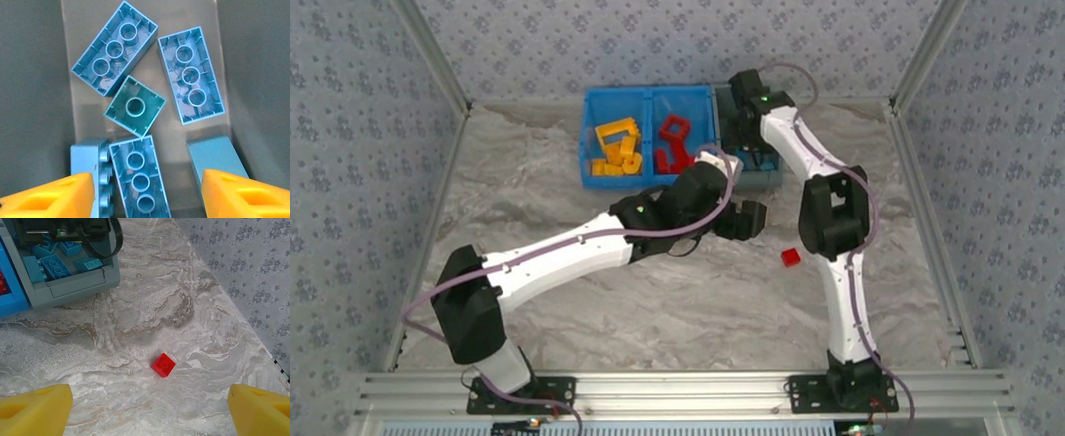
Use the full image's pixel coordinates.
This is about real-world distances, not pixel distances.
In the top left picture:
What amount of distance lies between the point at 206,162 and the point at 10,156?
0.119m

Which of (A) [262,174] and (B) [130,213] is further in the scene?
(B) [130,213]

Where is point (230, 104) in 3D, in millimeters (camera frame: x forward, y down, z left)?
(159, -4, -68)

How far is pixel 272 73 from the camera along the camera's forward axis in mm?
102

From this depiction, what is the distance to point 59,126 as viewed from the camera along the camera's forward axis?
0.140 metres

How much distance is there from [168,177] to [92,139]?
0.069 meters

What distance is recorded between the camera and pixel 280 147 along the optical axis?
0.340 feet

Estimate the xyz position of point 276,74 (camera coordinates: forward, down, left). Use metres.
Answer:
(0.099, -0.017, -0.066)

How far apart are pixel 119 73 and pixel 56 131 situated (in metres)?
0.062

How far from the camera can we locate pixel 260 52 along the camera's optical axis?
11.1 cm

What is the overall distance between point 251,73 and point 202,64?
0.125ft

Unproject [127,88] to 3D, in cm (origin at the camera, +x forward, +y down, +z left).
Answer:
(15.1, -1.5, 1.3)

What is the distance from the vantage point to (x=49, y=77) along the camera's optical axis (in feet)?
0.441

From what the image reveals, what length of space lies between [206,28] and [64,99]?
12.8 cm

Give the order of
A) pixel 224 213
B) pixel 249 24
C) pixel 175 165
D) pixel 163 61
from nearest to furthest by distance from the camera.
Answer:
pixel 224 213
pixel 249 24
pixel 163 61
pixel 175 165

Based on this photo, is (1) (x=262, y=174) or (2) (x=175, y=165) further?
(2) (x=175, y=165)

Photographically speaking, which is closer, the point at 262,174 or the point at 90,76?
the point at 262,174

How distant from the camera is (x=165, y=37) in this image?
0.457ft

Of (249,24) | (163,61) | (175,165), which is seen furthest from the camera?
(175,165)

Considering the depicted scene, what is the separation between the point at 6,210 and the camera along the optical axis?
6.1cm

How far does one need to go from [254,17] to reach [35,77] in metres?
0.132

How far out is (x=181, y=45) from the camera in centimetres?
14.1

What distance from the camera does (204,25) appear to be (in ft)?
0.536
